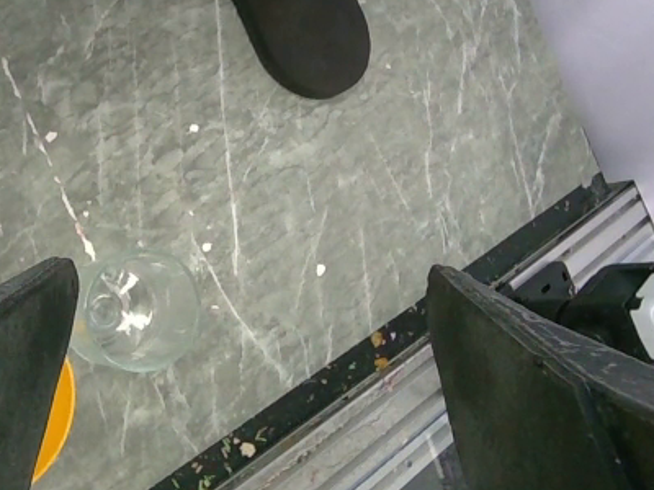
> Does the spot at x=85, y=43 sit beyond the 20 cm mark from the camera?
yep
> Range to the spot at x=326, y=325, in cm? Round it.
55 cm
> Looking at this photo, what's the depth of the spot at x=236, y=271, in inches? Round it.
20 in
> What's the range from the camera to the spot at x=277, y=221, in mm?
530 mm
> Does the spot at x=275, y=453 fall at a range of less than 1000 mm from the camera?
yep
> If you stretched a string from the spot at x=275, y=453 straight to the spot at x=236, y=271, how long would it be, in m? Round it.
0.15 m
